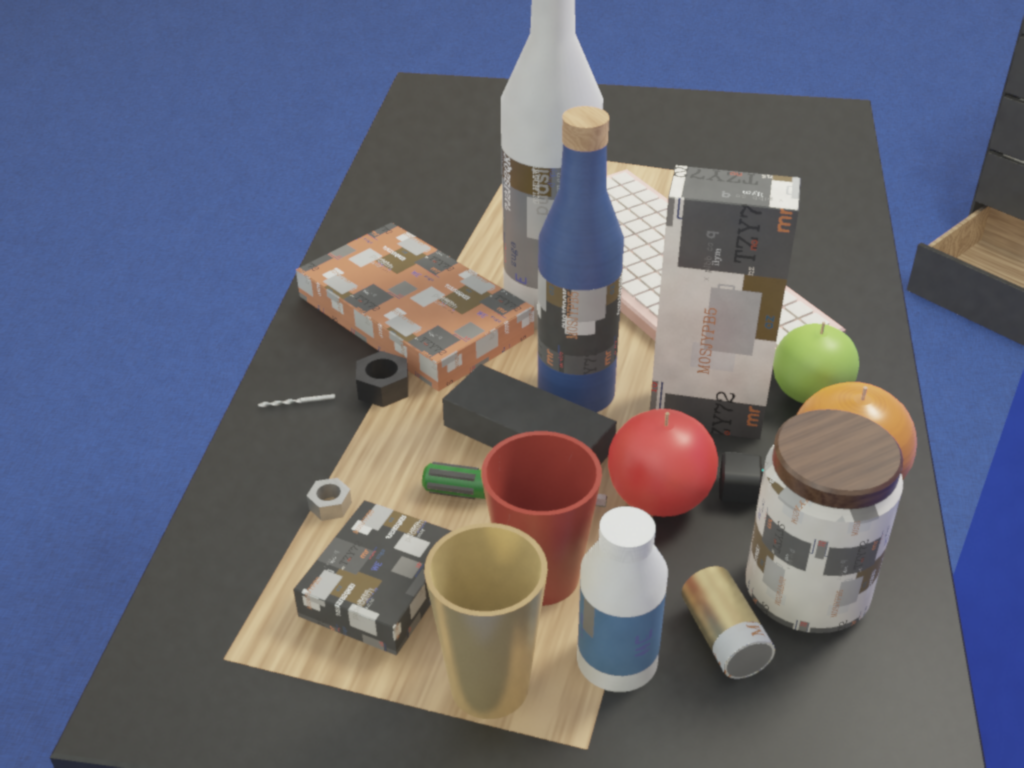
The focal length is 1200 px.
the cup at (487, 638) camera depth: 25 in
far object the spot at (99, 604) vs the plug at (740, 477): The spot at (99, 604)
the bottle at (580, 271) distance to camera: 32 in
the spot at (166, 34) z distance from camera: 133 in
the spot at (496, 373) depth estimate: 35 in
the spot at (494, 229) distance to camera: 43 in
